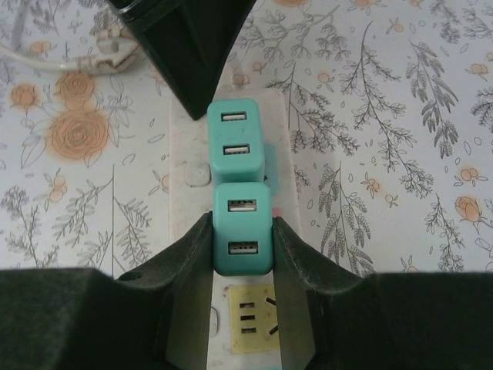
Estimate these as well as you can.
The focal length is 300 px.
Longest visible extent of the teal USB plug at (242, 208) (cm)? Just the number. 3.9
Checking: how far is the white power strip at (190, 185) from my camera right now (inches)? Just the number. 7.2
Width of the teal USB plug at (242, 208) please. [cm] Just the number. 2.4
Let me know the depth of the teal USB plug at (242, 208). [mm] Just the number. 132
